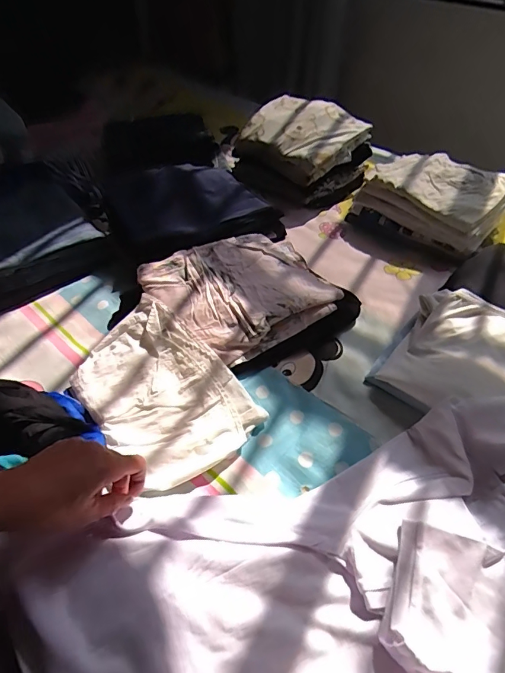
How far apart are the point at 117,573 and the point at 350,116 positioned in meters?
1.15

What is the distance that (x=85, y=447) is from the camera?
40.1 centimetres

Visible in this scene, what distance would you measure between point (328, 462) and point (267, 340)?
22.2 cm

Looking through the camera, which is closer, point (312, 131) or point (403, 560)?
point (403, 560)

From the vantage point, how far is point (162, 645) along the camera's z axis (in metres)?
0.39

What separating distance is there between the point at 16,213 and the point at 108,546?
2.955 feet

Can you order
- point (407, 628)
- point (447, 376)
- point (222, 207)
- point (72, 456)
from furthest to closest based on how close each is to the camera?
1. point (222, 207)
2. point (447, 376)
3. point (407, 628)
4. point (72, 456)

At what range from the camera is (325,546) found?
0.50 m

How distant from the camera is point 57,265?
2.878ft

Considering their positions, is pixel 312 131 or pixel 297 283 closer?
pixel 297 283

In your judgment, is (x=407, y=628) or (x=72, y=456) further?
(x=407, y=628)

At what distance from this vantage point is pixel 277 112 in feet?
3.67

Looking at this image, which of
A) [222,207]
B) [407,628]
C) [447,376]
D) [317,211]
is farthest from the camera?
[317,211]

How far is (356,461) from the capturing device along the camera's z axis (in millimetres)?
620

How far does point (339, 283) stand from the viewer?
2.901ft

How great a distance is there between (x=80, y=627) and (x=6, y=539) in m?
0.10

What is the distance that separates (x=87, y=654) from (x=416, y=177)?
1.03 meters

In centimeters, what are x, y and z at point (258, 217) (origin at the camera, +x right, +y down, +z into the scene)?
(1.4, -26.3, 95.9)

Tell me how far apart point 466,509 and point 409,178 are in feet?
2.41

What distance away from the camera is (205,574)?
43.7 cm

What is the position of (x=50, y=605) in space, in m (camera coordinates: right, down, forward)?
(-0.171, 0.228, 0.367)

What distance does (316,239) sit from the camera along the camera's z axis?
3.313 ft

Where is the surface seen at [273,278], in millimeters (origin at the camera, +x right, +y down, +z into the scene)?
(39, -107, 796)
